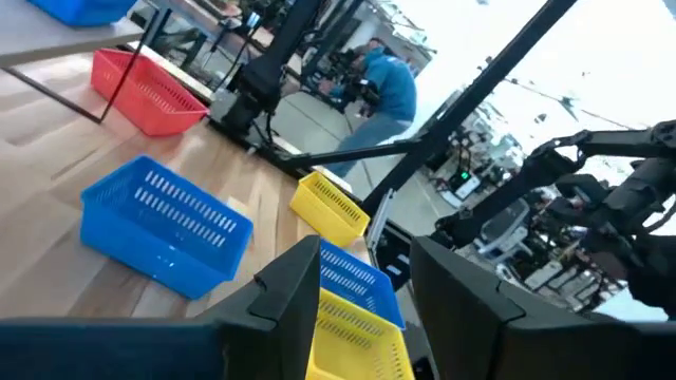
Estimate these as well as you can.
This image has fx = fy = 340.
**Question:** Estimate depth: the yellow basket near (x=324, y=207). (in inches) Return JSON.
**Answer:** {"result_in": 25.4}

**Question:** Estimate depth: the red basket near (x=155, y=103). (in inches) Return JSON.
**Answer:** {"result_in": 20.2}

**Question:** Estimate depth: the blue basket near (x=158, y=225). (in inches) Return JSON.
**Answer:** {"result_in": 16.1}

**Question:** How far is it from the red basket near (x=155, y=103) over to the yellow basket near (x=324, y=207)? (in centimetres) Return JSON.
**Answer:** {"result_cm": 32.5}

